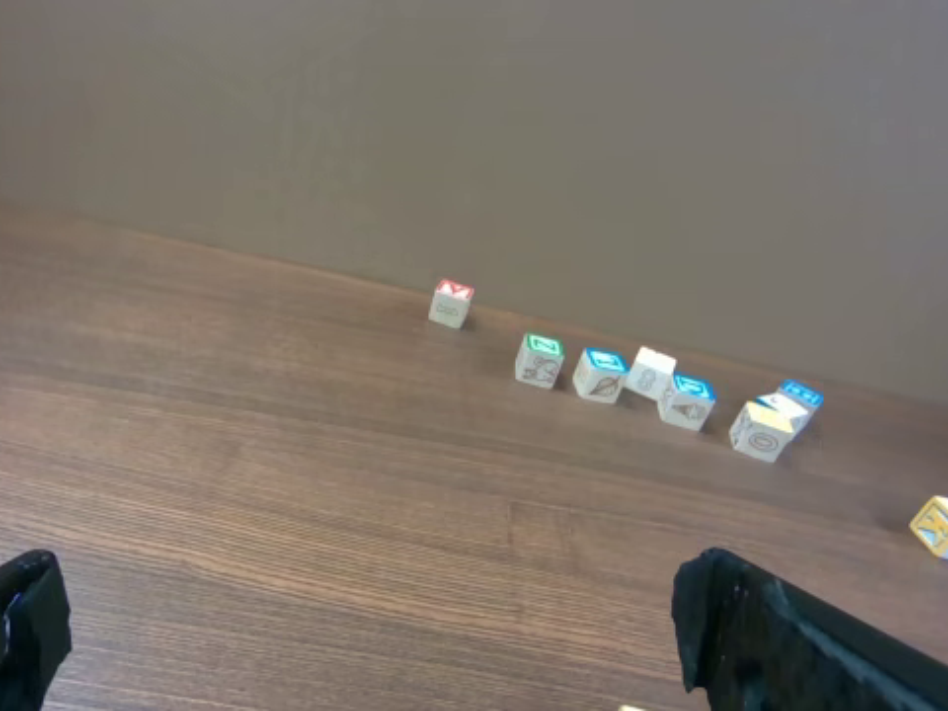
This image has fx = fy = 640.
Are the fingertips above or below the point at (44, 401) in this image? Below
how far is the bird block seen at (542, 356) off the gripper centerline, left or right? Right 4.8 in
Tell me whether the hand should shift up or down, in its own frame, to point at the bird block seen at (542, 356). Down
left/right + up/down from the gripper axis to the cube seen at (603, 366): Right 6.7 in; down 6.1 in
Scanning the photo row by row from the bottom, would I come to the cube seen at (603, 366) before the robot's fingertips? No
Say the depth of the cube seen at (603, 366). Roughly 19.6 in
